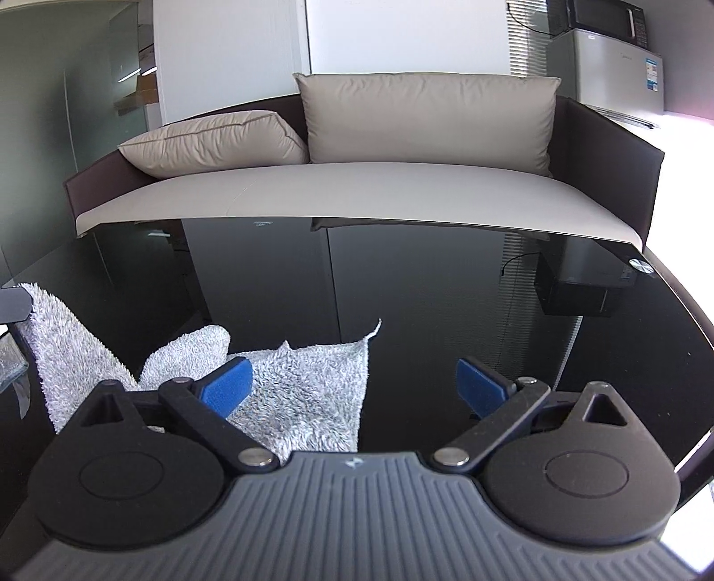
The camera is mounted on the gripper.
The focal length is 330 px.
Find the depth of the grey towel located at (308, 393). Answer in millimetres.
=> 203 mm.
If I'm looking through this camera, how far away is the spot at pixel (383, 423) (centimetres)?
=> 18.5 cm.
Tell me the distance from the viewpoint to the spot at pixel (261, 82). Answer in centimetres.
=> 137.6 cm.
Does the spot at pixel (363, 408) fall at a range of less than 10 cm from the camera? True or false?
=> False.
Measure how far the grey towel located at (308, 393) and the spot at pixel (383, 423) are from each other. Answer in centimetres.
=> 5.1 cm.
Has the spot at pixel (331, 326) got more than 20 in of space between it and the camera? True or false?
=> False.
